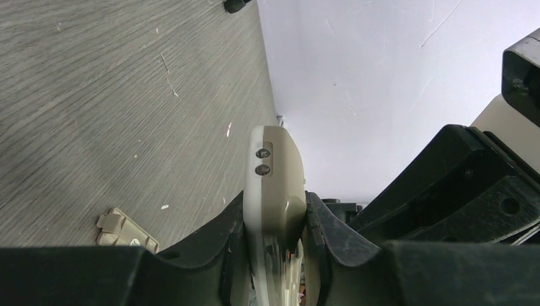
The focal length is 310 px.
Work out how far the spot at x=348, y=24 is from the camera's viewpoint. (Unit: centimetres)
59.9

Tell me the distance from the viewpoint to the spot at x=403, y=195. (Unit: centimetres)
17.2

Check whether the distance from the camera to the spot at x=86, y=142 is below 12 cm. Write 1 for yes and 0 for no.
0

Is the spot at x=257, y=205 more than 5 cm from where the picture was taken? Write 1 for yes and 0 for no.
1

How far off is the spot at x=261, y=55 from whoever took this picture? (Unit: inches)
23.0

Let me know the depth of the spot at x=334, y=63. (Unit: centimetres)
64.6

